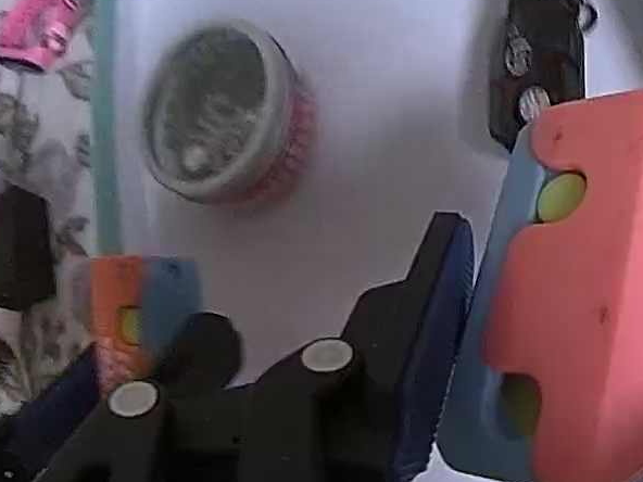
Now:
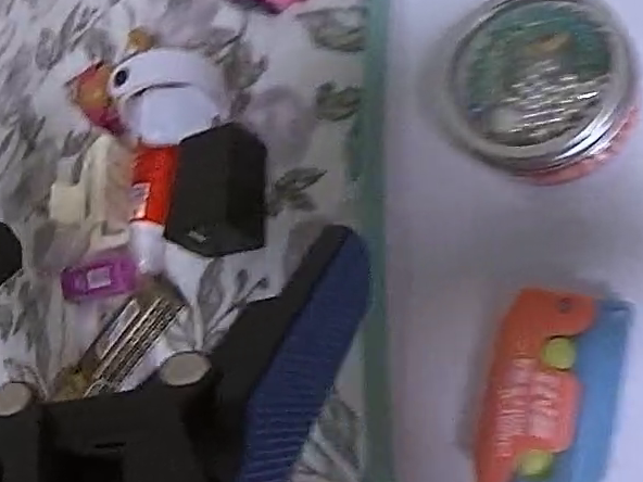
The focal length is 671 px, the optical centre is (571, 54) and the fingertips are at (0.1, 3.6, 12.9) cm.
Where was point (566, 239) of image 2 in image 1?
[266, 260]
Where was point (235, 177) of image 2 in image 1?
[19, 237]
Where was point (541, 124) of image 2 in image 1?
[218, 157]
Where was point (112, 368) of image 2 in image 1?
out of view
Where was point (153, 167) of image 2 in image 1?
out of view
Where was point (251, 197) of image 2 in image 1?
[37, 251]
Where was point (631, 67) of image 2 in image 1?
[291, 90]
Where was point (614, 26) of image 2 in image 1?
[272, 52]
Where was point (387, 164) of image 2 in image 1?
[122, 207]
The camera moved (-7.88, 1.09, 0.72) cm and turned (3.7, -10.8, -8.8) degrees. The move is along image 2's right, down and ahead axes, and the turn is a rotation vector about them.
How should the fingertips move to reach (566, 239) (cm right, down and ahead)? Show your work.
Same point in image 1: (266, 260)
Lens distortion: too large to triangulate
Estimated depth: about 22.9 cm
Right of the camera: about -0.2 cm
Down from the camera: about 6.5 cm
From the fingertips = (right, down, depth) - fingertips = (-0.2, 6.5, 22.9) - (0.1, 3.6, 12.9) = (-0.3, 2.9, 10.0) cm
Between the fingers? no
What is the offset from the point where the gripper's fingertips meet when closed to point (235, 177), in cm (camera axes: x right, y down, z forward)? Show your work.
Same point in image 1: (19, 237)
Lens distortion: too large to triangulate
Estimated depth: about 25.5 cm
Right of the camera: about -14.2 cm
Down from the camera: about 5.2 cm
From the fingertips = (right, down, depth) - fingertips = (-14.2, 5.2, 25.5) - (0.1, 3.6, 12.9) = (-14.3, 1.6, 12.6) cm
Between the fingers? no
